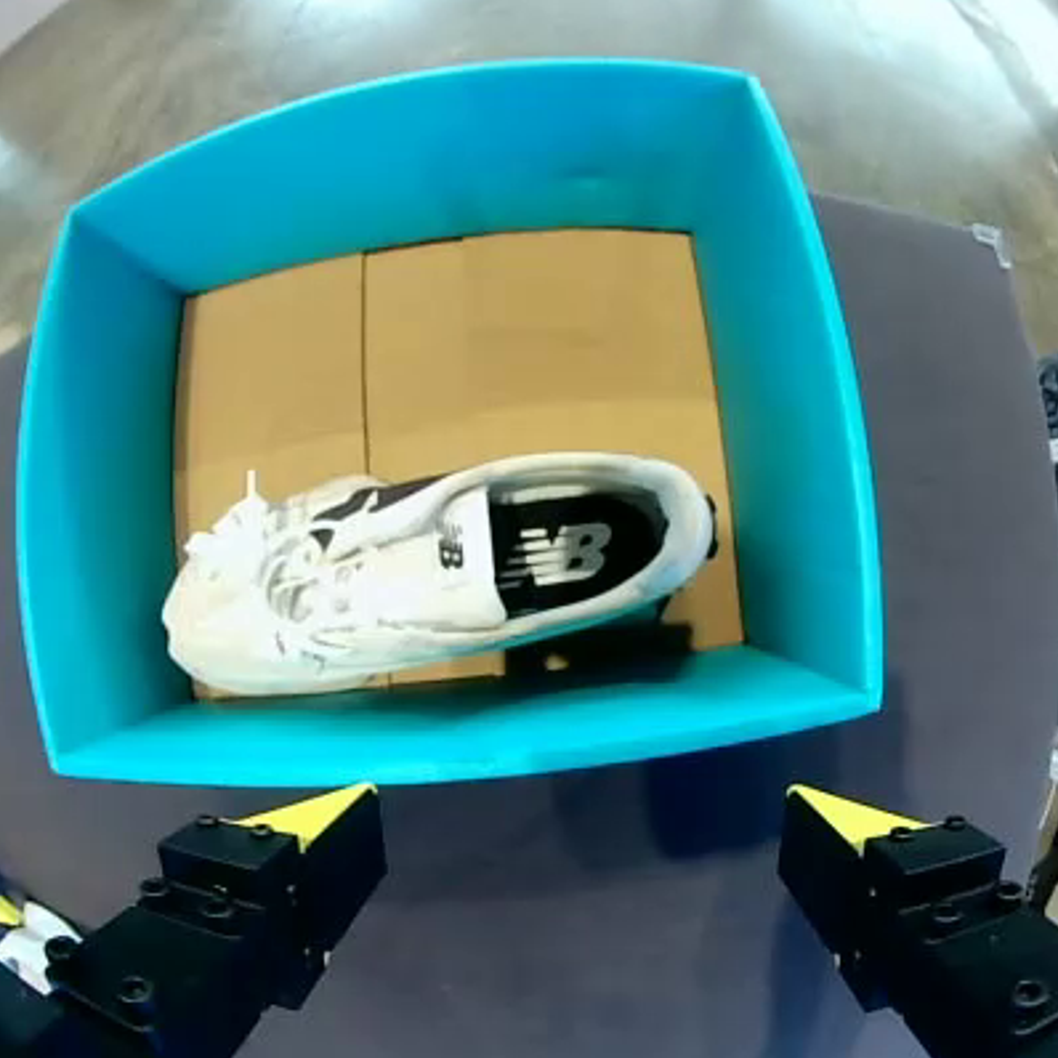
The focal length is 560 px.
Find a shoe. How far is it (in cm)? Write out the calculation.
Pixel: (330, 588)
Opposite edges: (430, 480), (445, 657)
Size in pixels = √((445 - 430)² + (657 - 480)²) = 178 px
True size ≈ 7.0 cm
Depth = focal length · true size / size in pixels = 560 · 7.0 / 178 = 22.0 cm
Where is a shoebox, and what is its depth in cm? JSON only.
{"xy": [368, 176], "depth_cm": 22.3}
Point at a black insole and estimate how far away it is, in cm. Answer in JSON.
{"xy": [567, 548], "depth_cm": 26.7}
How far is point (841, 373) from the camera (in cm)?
18.5
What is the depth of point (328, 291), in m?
0.293
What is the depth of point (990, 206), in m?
1.101
